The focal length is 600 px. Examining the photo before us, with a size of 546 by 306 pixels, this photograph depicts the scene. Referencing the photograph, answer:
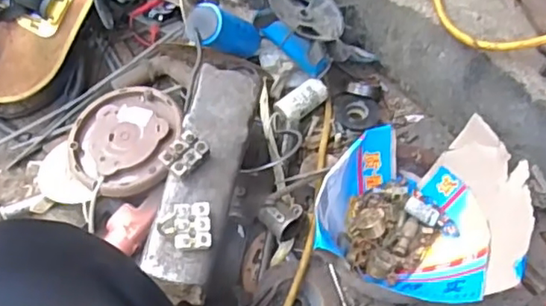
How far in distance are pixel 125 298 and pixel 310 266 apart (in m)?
0.44

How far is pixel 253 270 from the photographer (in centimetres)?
69.6

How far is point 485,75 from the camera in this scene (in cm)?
68.3

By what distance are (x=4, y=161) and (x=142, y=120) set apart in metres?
0.21

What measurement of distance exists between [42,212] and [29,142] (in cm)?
10.2

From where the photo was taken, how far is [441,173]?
0.70m

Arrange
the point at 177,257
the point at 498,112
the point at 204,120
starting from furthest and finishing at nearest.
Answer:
the point at 498,112, the point at 204,120, the point at 177,257

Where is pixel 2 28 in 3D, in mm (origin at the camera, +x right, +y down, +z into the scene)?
(-352, -162, 760)

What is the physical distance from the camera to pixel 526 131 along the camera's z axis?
2.247 feet

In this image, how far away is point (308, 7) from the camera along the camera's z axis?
77.0 cm

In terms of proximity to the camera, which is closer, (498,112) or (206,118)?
(206,118)

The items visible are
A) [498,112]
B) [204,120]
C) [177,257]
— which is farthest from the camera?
[498,112]

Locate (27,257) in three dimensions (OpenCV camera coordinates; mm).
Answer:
(-101, 43, 240)

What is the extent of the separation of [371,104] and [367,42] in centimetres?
8.9

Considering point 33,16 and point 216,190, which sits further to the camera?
point 33,16

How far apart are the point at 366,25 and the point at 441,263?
1.074ft

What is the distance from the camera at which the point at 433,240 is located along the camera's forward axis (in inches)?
27.56

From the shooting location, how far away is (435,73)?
0.75 m

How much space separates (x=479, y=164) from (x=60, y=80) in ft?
1.74

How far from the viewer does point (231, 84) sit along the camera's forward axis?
660mm

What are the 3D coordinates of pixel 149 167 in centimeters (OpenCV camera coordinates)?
(-14.1, 1.7, 67.2)

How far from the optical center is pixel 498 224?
613 millimetres

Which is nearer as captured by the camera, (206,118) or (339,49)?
(206,118)
